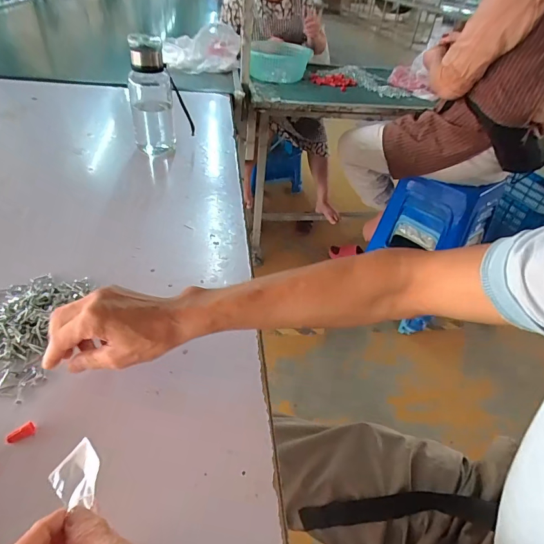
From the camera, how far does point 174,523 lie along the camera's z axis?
1.009ft

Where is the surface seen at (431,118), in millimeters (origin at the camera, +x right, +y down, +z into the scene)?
(528, -509, 1230)

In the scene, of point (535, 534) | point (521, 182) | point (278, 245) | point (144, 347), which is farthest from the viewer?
point (521, 182)

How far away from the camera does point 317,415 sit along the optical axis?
1191 millimetres

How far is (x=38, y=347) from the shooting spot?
0.419 metres

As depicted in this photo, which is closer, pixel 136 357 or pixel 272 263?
pixel 136 357

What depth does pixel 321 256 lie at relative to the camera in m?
2.080

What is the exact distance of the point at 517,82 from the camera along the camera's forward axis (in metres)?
1.063

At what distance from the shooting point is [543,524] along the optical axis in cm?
26.1

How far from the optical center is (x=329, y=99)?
1556 mm

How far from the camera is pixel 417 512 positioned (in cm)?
39.9

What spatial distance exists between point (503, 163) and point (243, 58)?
95.7 centimetres

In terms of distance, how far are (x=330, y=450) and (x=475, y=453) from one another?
3.174 feet

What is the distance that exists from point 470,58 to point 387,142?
32.8 cm

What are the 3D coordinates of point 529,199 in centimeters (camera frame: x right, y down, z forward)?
(157.9, -44.5, 228.0)

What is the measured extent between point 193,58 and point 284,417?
4.580 feet

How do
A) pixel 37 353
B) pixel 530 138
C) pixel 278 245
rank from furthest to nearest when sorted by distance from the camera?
pixel 278 245, pixel 530 138, pixel 37 353

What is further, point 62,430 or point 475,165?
point 475,165

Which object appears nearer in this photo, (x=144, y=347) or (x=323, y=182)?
(x=144, y=347)

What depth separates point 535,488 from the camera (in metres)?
0.268

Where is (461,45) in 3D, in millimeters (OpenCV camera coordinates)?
(554, -661, 1084)

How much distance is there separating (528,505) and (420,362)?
4.077 feet

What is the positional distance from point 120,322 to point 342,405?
3.414 ft
